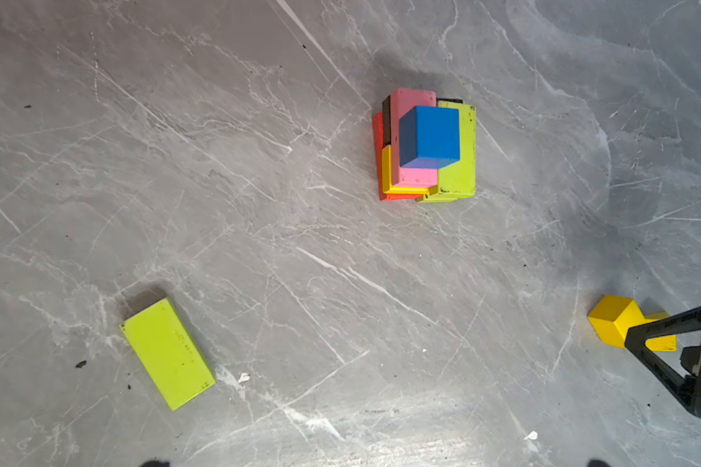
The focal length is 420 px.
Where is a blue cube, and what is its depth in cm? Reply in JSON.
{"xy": [429, 125], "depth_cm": 25.1}
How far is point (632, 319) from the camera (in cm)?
36.0
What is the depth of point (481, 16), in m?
0.352
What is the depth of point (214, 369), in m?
0.282
